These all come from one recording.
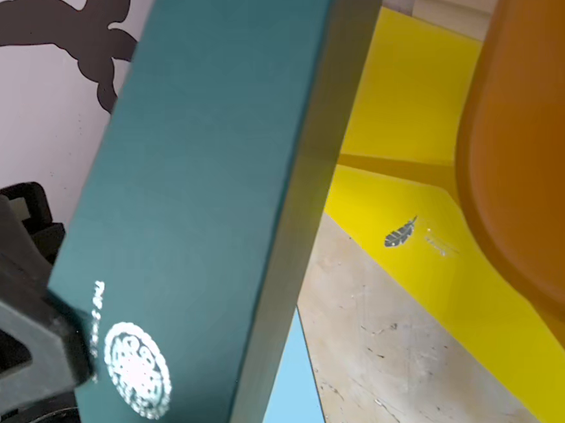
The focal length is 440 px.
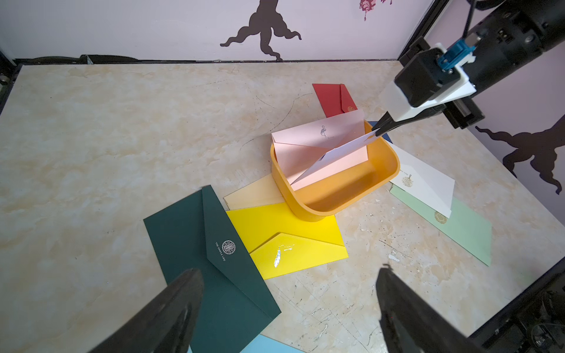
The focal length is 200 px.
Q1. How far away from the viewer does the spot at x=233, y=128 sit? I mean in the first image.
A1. around 7.4 cm

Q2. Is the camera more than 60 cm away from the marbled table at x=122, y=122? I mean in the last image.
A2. no

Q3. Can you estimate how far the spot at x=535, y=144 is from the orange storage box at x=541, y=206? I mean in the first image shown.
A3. around 1.9 cm

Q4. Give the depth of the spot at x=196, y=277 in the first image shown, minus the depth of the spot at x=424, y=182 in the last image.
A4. -36.9 cm

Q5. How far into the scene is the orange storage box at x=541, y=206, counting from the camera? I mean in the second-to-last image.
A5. around 16.6 cm

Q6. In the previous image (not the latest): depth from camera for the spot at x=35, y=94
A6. around 51.7 cm

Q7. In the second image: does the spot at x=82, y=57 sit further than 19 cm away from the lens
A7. yes

